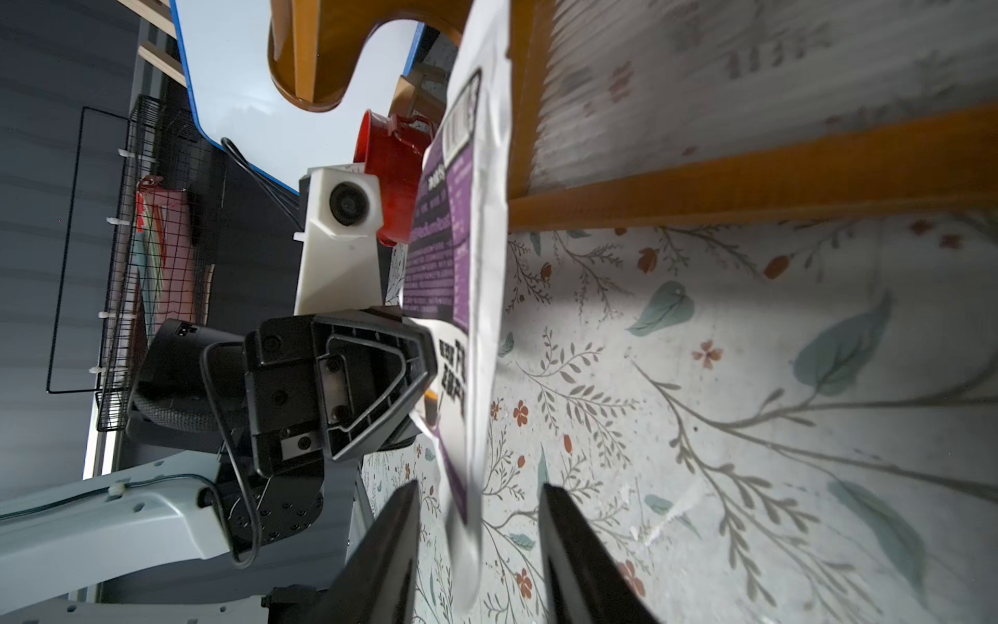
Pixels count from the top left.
<question>What do the fingertips have to move, sideways, up/down and forward/back, to reach the red bucket located at <393, 144>? Answer in a sentence.</question>
<answer>To bring the fingertips to the red bucket located at <393, 144>, the gripper must move 6.9 cm to the left, 7.2 cm up and 21.6 cm forward.</answer>
